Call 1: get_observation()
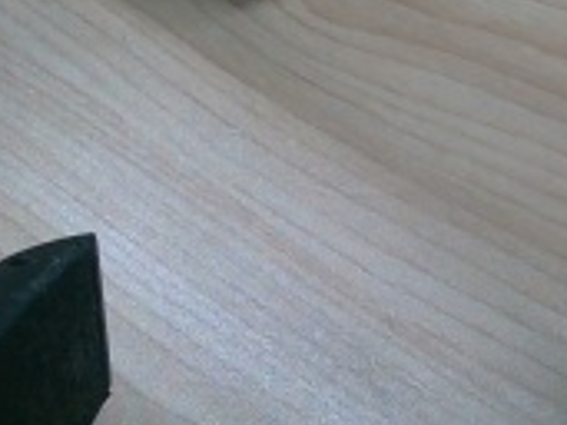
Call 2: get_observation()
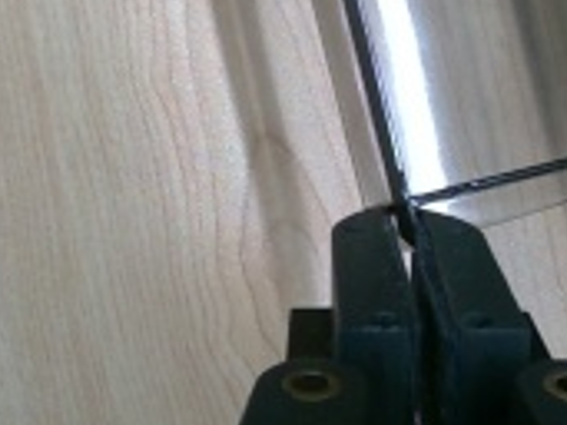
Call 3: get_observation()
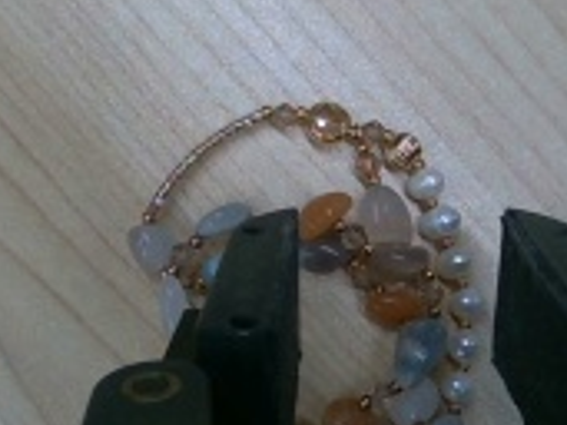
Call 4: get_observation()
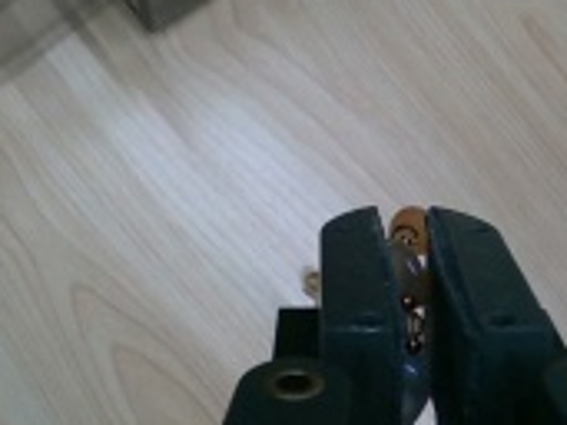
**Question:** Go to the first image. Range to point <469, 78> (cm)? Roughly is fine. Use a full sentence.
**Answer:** The depth of point <469, 78> is 15 cm.

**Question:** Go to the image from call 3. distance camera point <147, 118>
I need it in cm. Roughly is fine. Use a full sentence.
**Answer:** Point <147, 118> lies at roughly 12 cm from the camera.

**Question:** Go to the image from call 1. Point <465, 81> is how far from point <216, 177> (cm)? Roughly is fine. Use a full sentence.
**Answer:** The distance of point <216, 177> from point <465, 81> is about 6 cm.

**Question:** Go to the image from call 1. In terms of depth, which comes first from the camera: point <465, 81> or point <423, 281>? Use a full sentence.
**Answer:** The nearer to the camera, of point <465, 81> and point <423, 281>, is point <423, 281>.

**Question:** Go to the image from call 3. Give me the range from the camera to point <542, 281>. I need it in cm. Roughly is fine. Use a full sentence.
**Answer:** Point <542, 281> has a depth from the camera of 8 cm.

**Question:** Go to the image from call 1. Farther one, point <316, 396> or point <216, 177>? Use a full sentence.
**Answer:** Between point <316, 396> and point <216, 177>, the object deeper in the scene is point <216, 177>.

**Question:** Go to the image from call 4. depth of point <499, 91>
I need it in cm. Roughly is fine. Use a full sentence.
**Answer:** Looking through the camera, point <499, 91> is about 31 cm away.

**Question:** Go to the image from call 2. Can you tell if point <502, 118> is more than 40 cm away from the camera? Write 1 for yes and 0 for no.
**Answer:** 0

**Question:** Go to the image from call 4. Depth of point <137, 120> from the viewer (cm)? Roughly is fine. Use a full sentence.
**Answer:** The range from the camera to point <137, 120> is 30 cm.

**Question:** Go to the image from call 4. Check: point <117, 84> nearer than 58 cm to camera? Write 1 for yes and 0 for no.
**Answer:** 1

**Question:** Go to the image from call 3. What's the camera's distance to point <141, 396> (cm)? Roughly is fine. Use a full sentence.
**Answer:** The distance between the camera and point <141, 396> comes out to 7 cm.

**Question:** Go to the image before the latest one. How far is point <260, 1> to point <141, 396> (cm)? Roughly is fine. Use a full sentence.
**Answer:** Going straight from point <260, 1> to point <141, 396> covers 8 cm.

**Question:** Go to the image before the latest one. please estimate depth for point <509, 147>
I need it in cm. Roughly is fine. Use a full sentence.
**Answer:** Point <509, 147> is at a depth of 12 cm.

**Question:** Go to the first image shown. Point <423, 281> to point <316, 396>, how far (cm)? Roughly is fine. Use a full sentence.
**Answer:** The distance separating point <423, 281> and point <316, 396> is roughly 3 cm.

